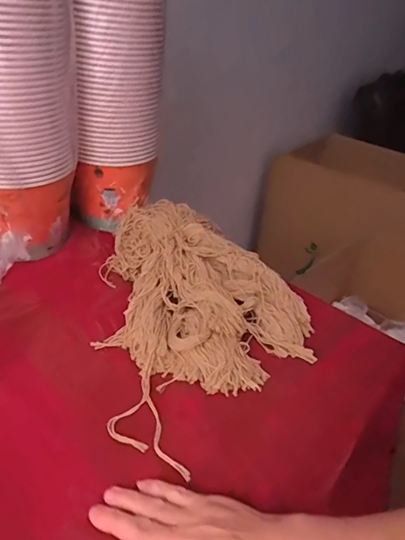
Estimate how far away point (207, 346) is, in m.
0.535
